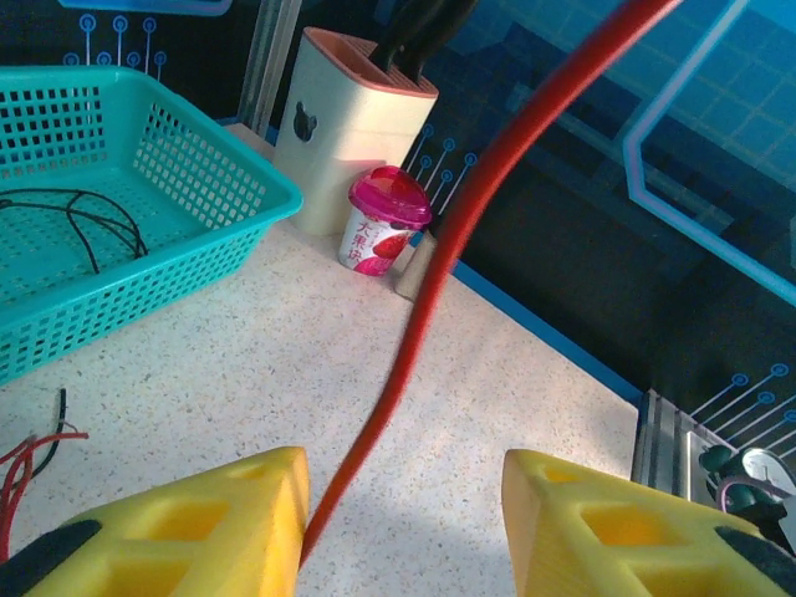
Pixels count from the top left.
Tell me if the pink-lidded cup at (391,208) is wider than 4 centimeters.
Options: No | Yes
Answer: Yes
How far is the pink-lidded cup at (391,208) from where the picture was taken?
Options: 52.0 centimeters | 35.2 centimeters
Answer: 52.0 centimeters
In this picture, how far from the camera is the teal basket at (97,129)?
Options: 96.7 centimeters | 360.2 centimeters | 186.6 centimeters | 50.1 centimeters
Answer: 50.1 centimeters
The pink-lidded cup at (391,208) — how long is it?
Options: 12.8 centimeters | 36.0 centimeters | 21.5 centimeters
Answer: 12.8 centimeters
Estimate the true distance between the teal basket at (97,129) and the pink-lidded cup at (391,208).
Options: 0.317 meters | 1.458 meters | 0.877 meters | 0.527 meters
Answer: 0.317 meters
